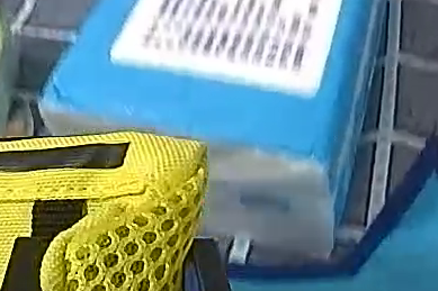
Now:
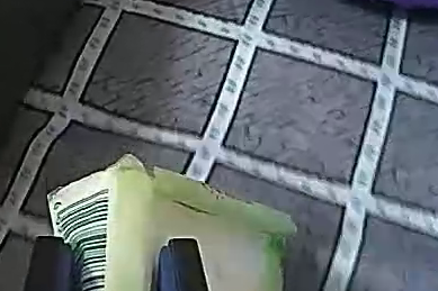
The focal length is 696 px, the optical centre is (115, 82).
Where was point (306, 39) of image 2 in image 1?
out of view
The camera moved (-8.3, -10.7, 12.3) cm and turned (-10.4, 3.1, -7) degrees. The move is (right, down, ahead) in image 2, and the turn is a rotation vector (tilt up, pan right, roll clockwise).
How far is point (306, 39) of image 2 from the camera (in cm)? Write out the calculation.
Match in image 1: out of view, so can't triangulate
Depth by eye: about 20.0 cm
